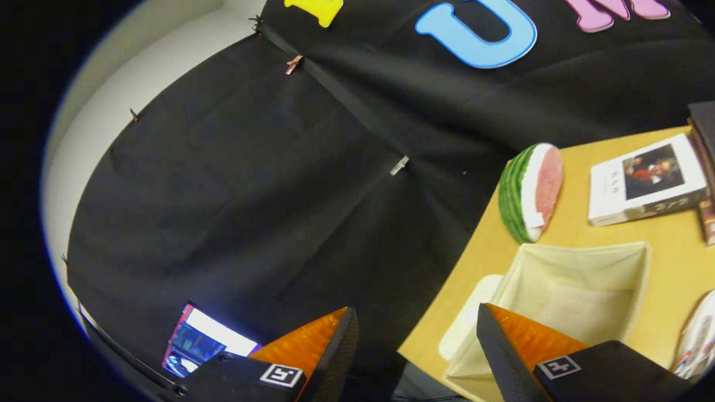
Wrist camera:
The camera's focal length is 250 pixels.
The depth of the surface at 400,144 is one hundred four centimetres.
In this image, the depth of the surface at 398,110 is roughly ninety-eight centimetres.
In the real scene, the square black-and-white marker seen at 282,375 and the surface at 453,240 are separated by one hundred ten centimetres, point to point.
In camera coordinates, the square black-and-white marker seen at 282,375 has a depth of seven centimetres.
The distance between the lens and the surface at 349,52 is eighty-six centimetres.
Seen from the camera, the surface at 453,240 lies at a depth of one hundred six centimetres.
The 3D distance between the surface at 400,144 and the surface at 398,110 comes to seventeen centimetres.
